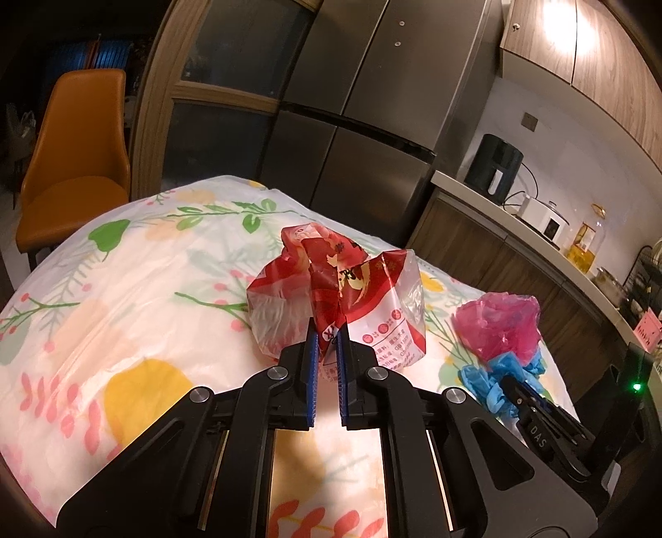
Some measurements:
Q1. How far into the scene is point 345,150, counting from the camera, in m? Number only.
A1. 0.836

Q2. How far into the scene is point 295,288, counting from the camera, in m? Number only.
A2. 0.126

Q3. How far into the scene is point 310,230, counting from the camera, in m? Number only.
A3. 0.147

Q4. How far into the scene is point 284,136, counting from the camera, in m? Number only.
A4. 0.985

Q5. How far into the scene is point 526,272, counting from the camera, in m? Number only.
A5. 0.685

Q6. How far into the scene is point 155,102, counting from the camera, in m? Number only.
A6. 0.576

